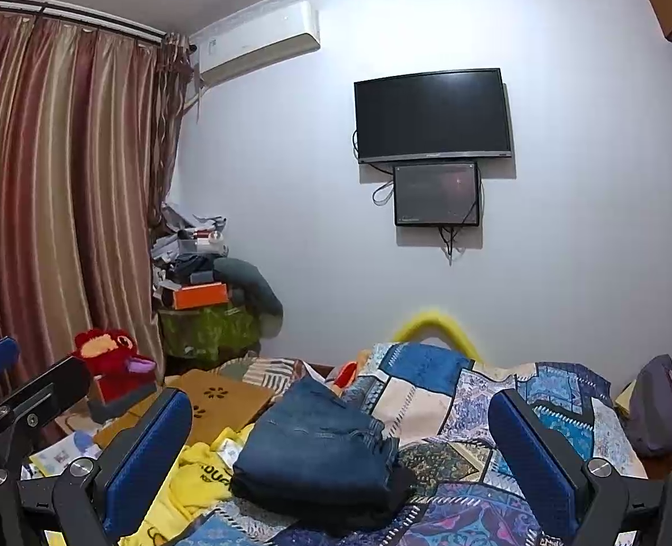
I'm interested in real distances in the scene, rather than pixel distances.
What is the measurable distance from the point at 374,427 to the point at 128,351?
3.250 feet

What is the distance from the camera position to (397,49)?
1500 millimetres

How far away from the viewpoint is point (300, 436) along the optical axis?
542 mm

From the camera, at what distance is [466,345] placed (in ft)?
5.138

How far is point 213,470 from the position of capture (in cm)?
53.7

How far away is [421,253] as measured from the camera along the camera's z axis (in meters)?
1.624

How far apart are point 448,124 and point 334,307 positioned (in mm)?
1091

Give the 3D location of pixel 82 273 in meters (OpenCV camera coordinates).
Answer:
(-1.328, -0.021, 1.485)

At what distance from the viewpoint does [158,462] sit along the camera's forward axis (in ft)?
0.284

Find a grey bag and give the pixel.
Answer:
[658,407]

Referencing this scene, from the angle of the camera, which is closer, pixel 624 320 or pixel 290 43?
pixel 624 320

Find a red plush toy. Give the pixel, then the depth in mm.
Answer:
[113, 359], 1036 mm

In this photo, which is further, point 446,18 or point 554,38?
point 446,18

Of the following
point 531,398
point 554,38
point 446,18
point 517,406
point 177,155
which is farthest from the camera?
point 177,155

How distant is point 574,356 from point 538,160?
0.932m

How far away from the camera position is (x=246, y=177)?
1965 mm

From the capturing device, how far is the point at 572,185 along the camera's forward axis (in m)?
1.272

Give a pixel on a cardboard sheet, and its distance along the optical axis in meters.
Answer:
(221, 402), 0.946 meters

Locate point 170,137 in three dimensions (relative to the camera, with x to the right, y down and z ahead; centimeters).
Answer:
(-108.2, -90.6, 199.4)

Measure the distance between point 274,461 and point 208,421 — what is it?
18.08 inches
